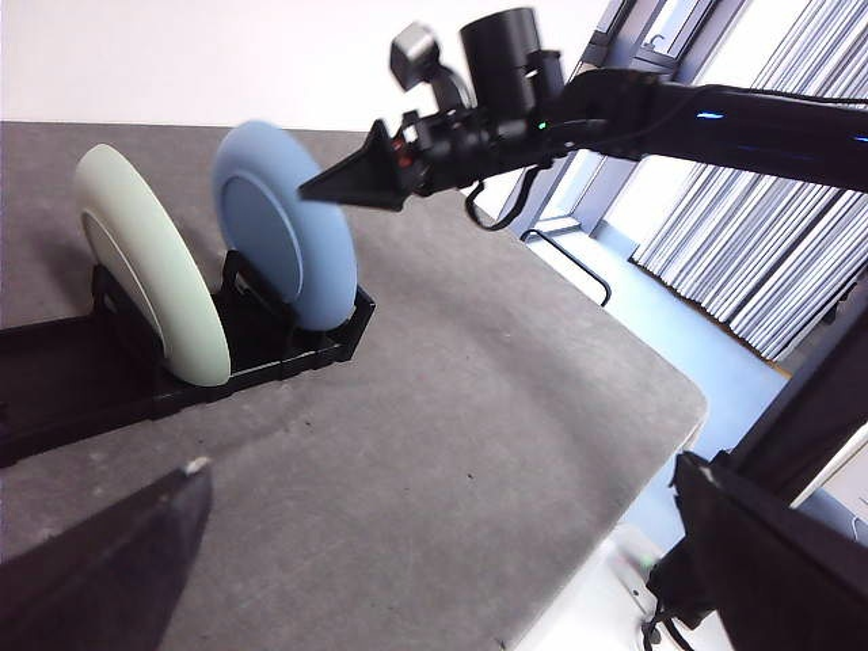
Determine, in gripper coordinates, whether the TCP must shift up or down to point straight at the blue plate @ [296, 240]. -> Down.
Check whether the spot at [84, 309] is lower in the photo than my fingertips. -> No.
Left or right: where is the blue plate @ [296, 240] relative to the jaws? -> left
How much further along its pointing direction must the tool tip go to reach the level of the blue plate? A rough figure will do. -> 0.38 m forward.
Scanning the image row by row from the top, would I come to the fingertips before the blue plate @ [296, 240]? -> No.
